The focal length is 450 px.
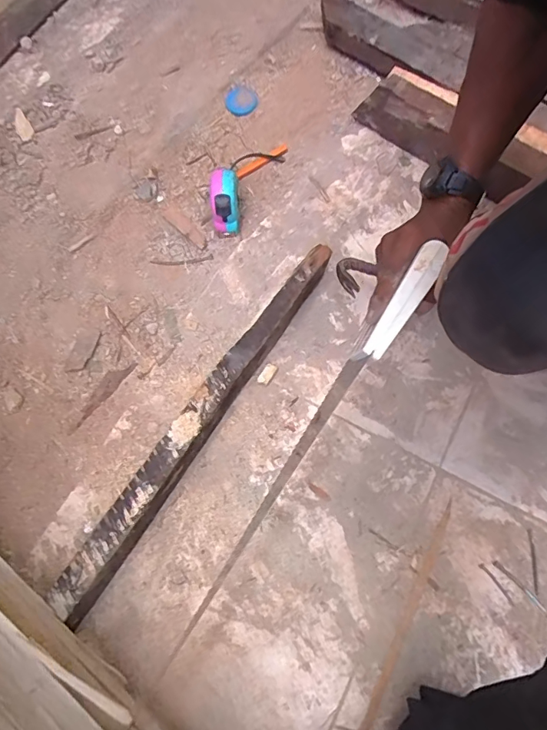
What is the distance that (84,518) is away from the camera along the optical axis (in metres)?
0.562

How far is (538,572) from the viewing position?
0.525 m

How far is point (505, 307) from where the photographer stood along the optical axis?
291 millimetres

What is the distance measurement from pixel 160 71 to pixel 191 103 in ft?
0.339

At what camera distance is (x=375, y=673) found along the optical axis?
495 mm

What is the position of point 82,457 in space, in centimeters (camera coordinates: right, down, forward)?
(-24.9, 12.1, 58.9)

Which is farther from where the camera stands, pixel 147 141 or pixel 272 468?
pixel 147 141

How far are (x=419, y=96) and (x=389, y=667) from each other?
751mm

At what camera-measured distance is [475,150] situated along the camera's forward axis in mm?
438

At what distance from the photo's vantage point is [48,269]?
686 mm

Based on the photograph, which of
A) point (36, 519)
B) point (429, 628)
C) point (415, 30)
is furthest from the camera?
point (415, 30)

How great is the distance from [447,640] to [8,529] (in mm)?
547

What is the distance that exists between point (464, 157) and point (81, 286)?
538mm

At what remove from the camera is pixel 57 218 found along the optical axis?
2.339ft

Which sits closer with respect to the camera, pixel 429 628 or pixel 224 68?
pixel 429 628

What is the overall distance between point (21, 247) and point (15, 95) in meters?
0.318

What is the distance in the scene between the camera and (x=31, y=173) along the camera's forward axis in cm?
73.4

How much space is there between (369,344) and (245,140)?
0.525 meters

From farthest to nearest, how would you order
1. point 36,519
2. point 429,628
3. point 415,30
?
point 415,30, point 36,519, point 429,628

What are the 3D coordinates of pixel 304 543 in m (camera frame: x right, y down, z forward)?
(0.038, 0.216, 0.546)

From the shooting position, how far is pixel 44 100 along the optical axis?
2.604 ft

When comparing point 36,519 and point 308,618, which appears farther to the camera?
point 36,519

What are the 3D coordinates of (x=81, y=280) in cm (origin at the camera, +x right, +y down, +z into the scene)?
(-29.1, -12.8, 68.2)
